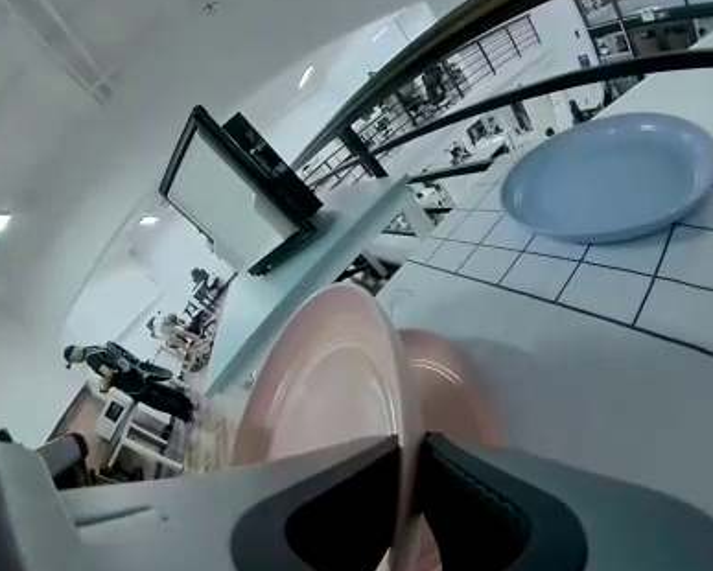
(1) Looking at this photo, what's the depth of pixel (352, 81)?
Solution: Maybe 418.5 cm.
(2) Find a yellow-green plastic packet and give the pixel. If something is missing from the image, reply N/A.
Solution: N/A
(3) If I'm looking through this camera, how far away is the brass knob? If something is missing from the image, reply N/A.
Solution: N/A
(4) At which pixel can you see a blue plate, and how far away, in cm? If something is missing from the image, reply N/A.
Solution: (614, 175), 22.5 cm
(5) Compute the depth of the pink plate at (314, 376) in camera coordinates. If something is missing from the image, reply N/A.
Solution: 20.5 cm or so.
